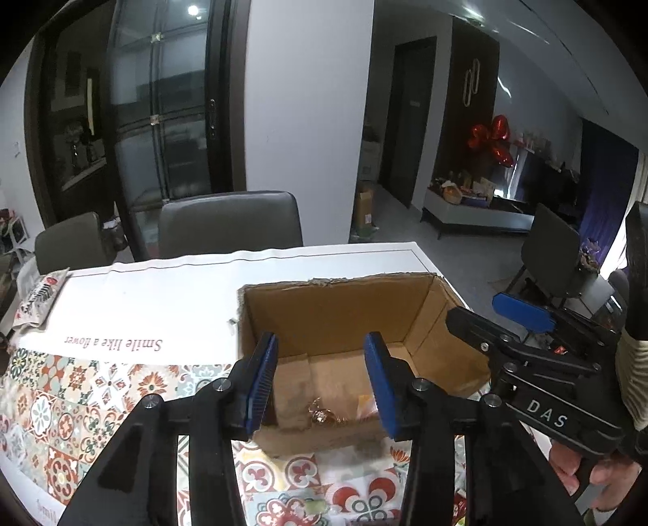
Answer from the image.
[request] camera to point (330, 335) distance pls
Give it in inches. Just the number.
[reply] 12.6
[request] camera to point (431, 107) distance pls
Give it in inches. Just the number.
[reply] 75.6
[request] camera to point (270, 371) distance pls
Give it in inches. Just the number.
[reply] 4.4
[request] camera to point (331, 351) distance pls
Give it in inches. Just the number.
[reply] 13.7
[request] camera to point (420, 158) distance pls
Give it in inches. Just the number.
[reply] 91.6
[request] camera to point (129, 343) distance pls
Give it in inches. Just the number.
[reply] 13.1
